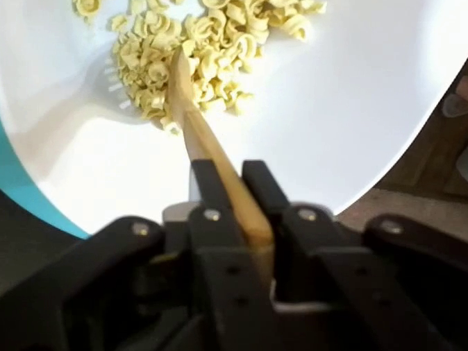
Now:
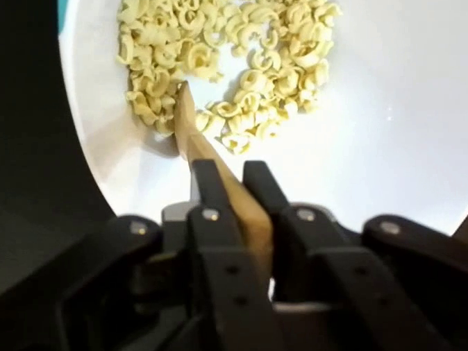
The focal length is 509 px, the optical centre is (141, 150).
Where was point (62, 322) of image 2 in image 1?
on the gripper
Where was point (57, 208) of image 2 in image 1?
out of view
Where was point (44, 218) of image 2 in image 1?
out of view
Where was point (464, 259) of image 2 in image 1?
on the gripper
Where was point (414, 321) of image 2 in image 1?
on the gripper
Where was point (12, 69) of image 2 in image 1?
out of view
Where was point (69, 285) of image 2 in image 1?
on the gripper
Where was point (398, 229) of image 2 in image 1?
on the gripper
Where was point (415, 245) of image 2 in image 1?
on the gripper
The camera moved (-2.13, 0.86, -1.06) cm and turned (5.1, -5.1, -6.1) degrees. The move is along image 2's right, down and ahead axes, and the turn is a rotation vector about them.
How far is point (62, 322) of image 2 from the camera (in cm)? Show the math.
In image 1: it moves with the camera, so can't triangulate
Depth by eye ≈ 9.2 cm
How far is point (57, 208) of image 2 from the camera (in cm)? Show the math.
In image 1: out of view, so can't triangulate
Depth by eye ≈ 44.0 cm
